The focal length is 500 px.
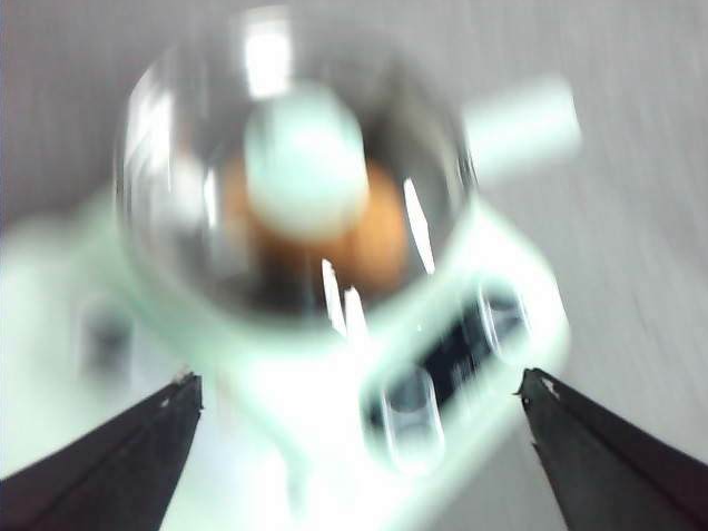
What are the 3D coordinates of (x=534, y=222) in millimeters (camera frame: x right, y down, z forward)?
(140, -34, 391)

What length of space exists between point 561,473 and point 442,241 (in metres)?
0.15

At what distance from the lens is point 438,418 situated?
28.9 cm

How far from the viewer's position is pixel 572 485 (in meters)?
0.10

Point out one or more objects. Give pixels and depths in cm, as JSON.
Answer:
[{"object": "potato", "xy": [372, 236], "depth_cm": 23.4}]

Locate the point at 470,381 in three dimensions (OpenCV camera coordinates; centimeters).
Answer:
(6.9, 6.9, 29.8)

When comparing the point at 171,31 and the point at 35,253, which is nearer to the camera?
the point at 35,253

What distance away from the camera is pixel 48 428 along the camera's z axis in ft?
0.81

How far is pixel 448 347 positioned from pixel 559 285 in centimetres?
13.2

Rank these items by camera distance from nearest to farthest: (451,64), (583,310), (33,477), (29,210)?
(33,477) < (29,210) < (583,310) < (451,64)

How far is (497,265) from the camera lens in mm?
319

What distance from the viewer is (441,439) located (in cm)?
28.8

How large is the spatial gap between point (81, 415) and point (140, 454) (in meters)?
0.18

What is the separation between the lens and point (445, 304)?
309 millimetres

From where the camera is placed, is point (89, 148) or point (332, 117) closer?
point (332, 117)

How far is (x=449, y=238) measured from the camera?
24.3 centimetres

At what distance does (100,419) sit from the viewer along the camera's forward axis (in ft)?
0.82
